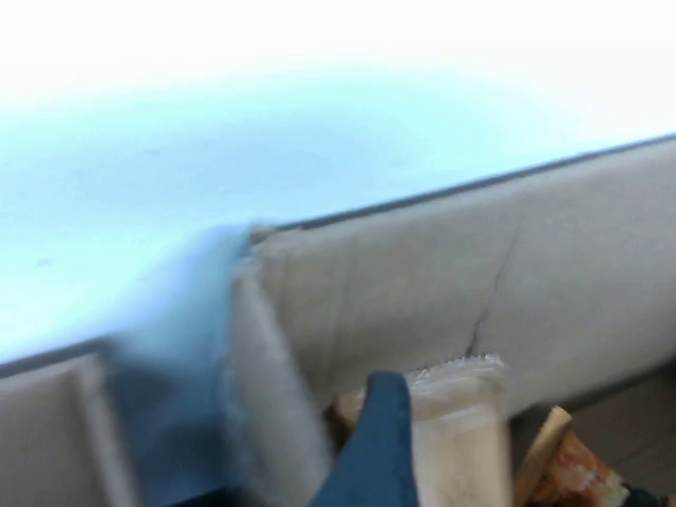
Input: Find the distance between the surface at <382, 436> and the surface at <371, 418>. [cm]
Output: My estimate is 0.5 cm.
Input: Please report the distance between the lens and the surface at <371, 418>. [cm]
Output: Looks like 9.2 cm.
Input: distance from camera to the surface at <368, 487>, in cm?
Output: It's roughly 7.6 cm from the lens.
Input: Estimate the distance from the camera to the surface at <382, 436>. [cm]
Output: The surface at <382, 436> sits about 8.7 cm away.
